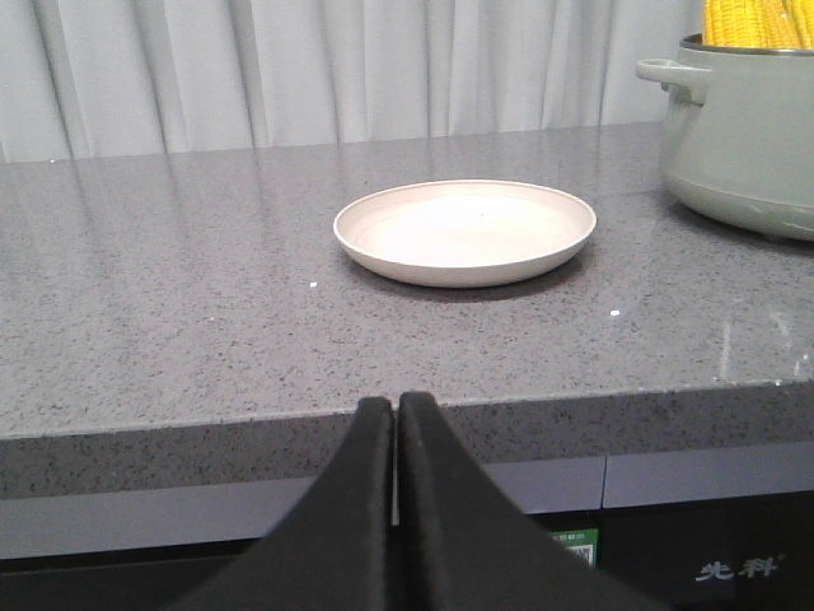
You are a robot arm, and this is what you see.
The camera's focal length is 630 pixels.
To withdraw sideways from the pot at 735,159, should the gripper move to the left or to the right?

left

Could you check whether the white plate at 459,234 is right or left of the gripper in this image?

right

